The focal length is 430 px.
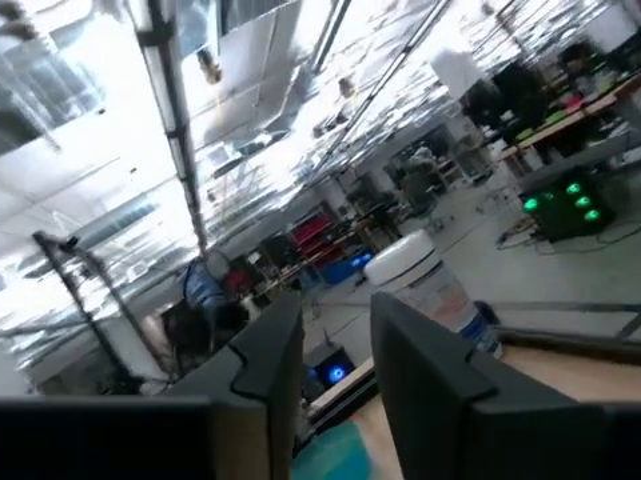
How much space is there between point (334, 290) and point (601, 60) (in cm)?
386.3

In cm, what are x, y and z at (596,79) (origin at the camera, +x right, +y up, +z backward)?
(210.7, 123.1, -339.1)

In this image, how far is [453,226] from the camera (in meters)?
5.684

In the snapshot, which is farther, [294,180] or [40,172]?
[294,180]

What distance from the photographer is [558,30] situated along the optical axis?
3.861 meters

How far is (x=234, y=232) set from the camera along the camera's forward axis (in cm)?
584.8

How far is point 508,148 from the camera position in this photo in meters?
3.727

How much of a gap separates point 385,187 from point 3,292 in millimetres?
4697

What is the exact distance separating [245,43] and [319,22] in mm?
733

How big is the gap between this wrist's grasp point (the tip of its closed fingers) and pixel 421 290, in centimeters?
52.4

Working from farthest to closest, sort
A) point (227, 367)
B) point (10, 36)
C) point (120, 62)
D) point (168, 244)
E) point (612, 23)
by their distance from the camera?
point (168, 244), point (612, 23), point (120, 62), point (10, 36), point (227, 367)

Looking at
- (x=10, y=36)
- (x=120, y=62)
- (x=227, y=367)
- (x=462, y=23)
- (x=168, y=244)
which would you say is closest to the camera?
(x=227, y=367)

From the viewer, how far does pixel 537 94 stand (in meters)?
3.688

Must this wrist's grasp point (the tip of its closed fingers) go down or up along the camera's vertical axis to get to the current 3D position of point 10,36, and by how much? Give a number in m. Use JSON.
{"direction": "up", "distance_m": 1.150}

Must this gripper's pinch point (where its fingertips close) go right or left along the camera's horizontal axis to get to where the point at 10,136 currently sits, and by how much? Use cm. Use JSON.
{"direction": "left", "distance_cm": 214.9}

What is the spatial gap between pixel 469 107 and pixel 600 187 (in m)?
1.407

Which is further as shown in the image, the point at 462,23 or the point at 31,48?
the point at 462,23

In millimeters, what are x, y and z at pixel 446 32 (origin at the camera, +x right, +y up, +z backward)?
(1323, 2183, -4602)

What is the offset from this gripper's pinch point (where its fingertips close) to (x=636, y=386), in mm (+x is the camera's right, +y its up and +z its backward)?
(297, -122, -317)

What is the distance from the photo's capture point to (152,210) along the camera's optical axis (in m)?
5.152

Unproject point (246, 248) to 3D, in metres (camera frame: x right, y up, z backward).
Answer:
(-1.009, -0.118, -5.850)

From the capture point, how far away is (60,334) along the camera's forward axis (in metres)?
4.784

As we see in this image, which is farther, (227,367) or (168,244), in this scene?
(168,244)

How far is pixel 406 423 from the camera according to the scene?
0.083m

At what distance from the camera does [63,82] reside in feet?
8.976

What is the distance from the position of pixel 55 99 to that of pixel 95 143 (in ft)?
2.601

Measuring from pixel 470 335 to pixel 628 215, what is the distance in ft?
10.671
